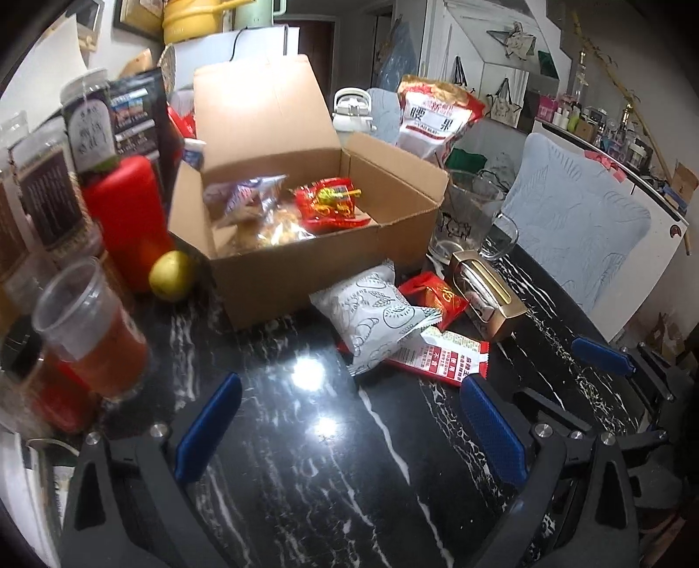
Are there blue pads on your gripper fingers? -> Yes, they are blue.
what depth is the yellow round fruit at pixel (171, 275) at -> ~230 mm
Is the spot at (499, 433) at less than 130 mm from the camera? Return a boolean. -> True
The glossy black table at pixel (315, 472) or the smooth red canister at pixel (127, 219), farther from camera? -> The smooth red canister
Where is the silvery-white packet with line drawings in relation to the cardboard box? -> It is lying on the table just in front of the cardboard box.
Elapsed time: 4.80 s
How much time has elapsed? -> 4.80 s
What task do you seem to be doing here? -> I seem to be moving packaged snacks into or out of a cardboard box.
